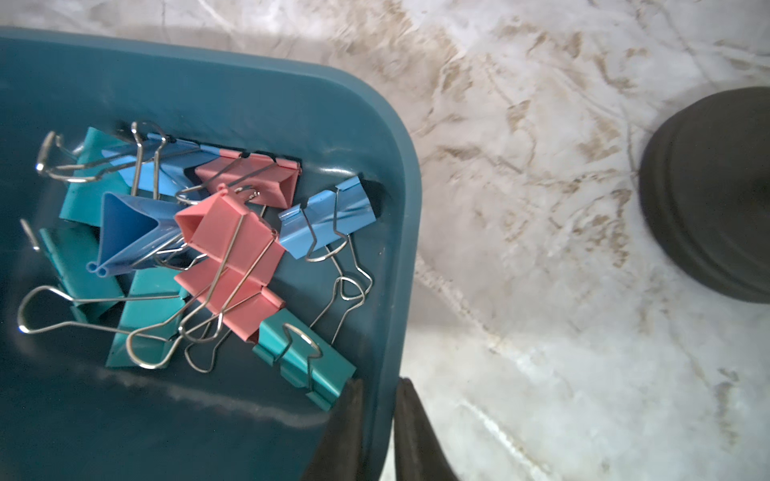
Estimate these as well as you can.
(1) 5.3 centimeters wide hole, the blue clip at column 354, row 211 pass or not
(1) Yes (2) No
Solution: (1) Yes
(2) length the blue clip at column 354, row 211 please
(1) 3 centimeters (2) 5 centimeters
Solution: (2) 5 centimeters
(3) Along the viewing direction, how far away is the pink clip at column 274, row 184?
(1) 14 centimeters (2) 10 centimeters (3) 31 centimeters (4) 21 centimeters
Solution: (1) 14 centimeters
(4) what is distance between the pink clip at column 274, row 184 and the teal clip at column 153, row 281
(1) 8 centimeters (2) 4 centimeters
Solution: (1) 8 centimeters
